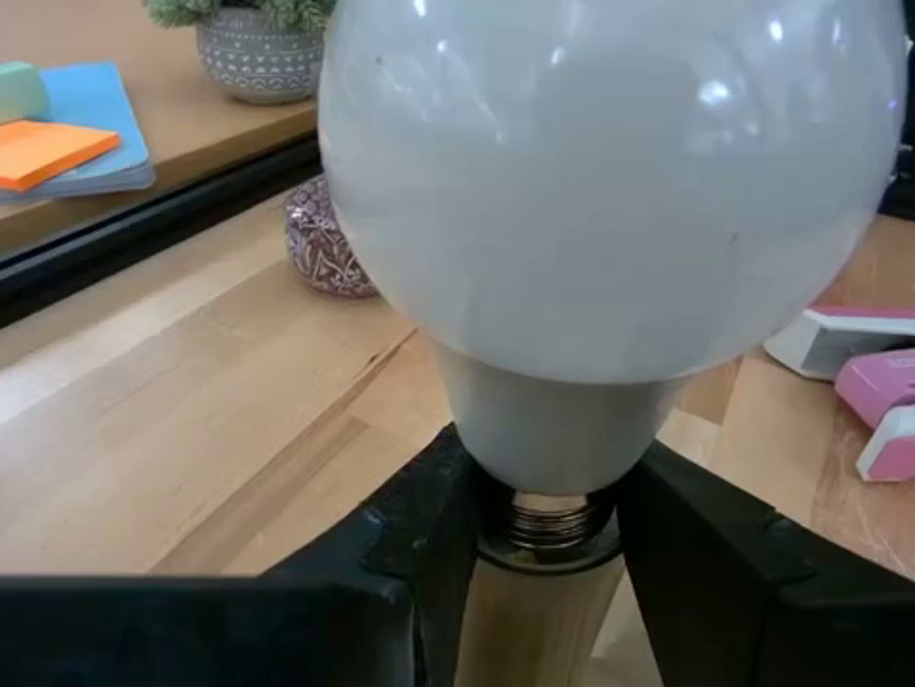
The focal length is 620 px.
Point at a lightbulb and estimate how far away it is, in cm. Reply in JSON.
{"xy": [607, 210], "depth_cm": 5.3}
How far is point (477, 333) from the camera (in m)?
0.064
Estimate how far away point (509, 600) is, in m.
0.103
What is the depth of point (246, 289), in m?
0.289
